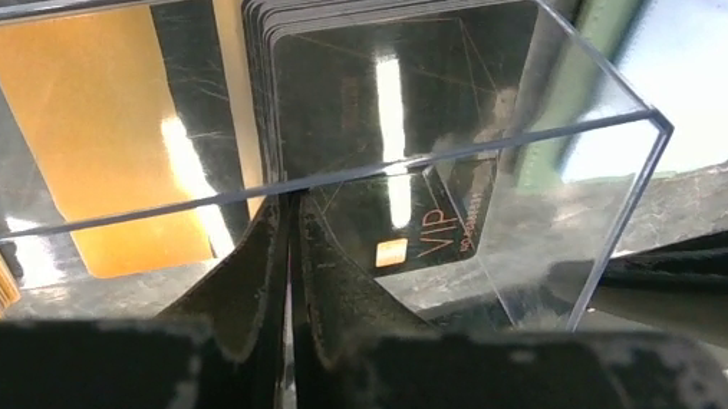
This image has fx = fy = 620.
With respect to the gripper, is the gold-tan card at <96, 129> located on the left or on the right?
Left
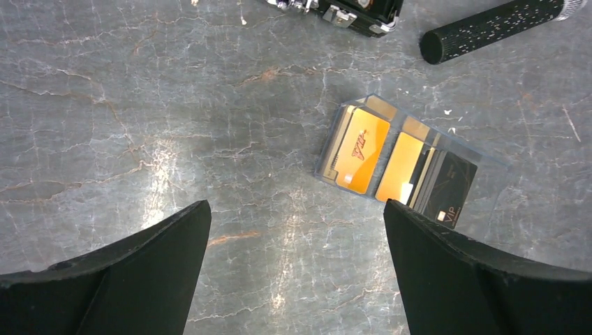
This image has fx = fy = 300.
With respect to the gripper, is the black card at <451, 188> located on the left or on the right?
Right
